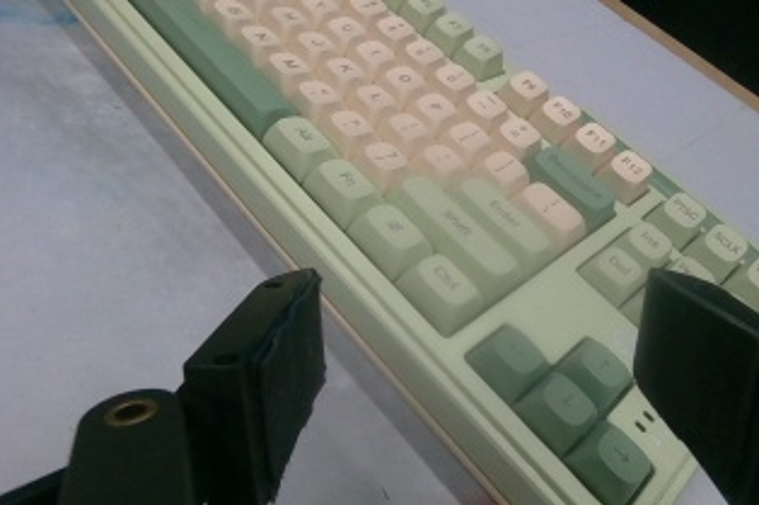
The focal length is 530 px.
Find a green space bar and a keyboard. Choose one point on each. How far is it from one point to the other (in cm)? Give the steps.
Green space bar: pixel (216, 61), depth ~ 18.7 cm
Keyboard: pixel (426, 177), depth ~ 17.8 cm
Difference across the image ~ 8.7 cm
Depth difference = 18.7 - 17.8 = 0.9 cm
Distance = sqrt(difference across the image**2 + depth difference**2) = sqrt(8.7**2 + 0.9**2) = 8.7 cm
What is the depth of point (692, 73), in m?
0.400
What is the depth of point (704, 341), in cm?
8.1
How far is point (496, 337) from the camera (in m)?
0.150
